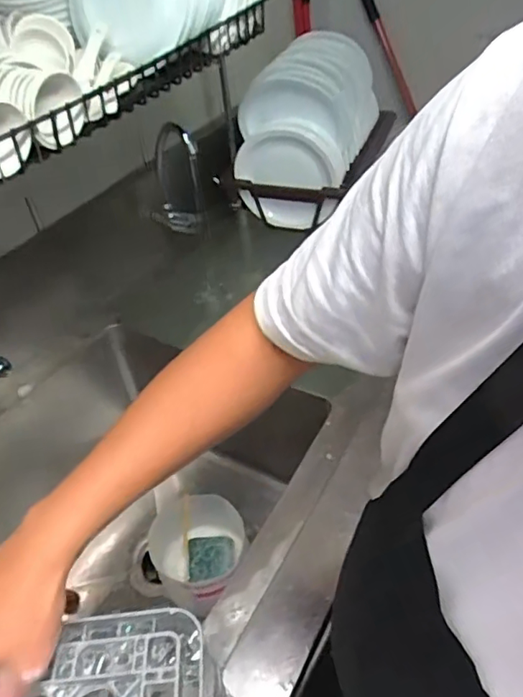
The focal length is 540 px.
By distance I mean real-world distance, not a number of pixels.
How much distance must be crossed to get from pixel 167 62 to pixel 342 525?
614mm

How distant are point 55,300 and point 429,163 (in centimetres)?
91.1

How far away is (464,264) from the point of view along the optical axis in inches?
10.77

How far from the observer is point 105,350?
1.04m

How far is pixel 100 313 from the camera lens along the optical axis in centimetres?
114.1

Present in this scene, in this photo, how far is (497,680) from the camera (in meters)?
0.28

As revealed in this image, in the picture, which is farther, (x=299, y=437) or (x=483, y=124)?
(x=299, y=437)

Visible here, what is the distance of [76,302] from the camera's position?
3.567 feet

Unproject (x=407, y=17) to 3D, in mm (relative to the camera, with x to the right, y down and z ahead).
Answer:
(387, -877, 1442)

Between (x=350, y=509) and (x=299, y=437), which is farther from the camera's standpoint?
(x=299, y=437)

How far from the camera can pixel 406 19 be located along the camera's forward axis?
1.44 m

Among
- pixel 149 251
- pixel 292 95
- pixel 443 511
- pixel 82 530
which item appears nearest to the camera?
pixel 443 511

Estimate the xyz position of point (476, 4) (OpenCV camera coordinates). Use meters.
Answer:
(0.598, -0.955, 1.512)

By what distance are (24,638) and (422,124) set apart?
16.72 inches

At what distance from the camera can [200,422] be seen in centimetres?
43.1

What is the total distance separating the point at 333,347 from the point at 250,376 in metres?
0.08

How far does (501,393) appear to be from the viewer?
0.26 metres

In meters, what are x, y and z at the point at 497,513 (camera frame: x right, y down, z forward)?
(0.116, 0.081, 0.267)

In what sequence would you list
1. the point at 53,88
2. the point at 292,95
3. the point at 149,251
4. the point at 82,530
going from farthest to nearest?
the point at 149,251, the point at 292,95, the point at 53,88, the point at 82,530

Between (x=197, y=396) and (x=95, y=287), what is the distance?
2.495 ft

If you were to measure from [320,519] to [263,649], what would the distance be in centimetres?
16.3

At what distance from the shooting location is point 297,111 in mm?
1050

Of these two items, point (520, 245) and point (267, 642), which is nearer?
point (520, 245)
